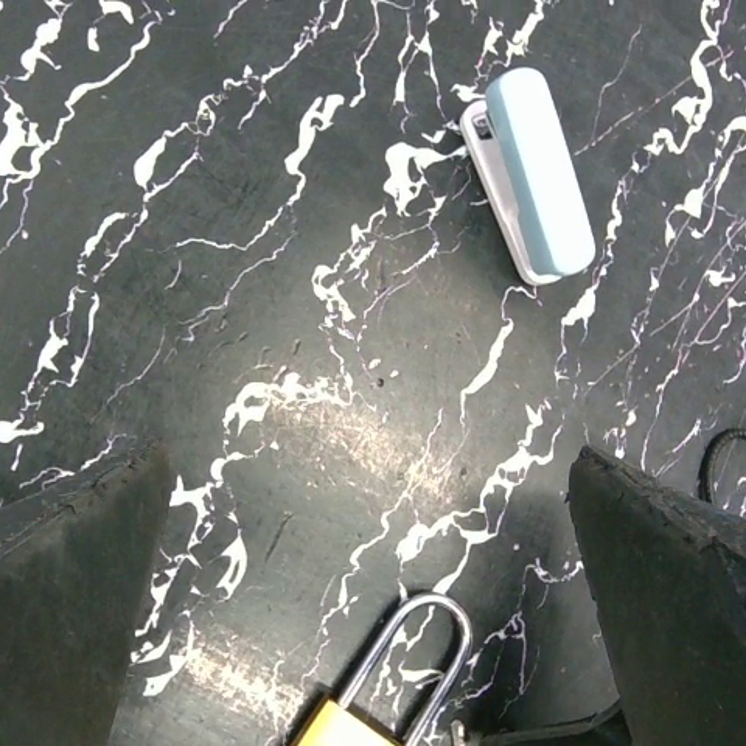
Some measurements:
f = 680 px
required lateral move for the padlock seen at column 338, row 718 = left
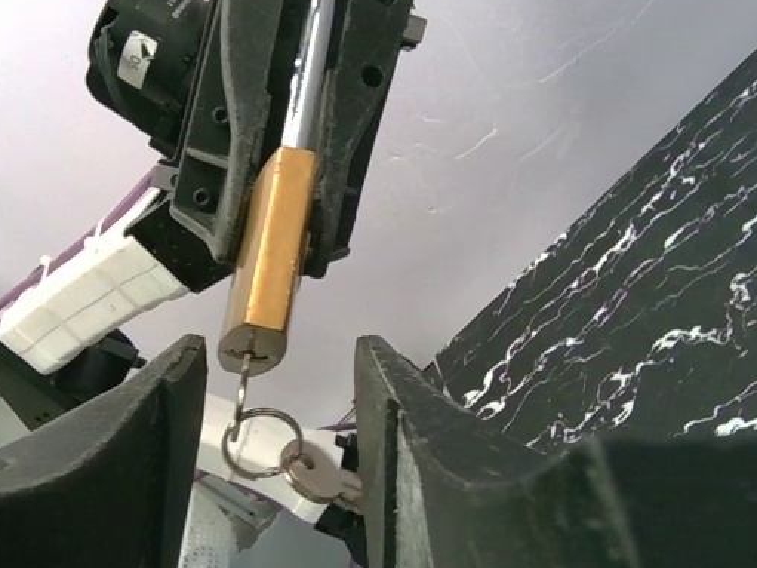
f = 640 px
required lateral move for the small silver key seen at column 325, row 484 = right
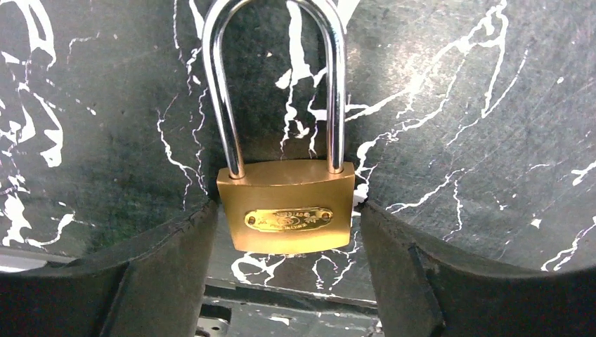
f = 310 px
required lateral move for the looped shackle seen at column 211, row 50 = left
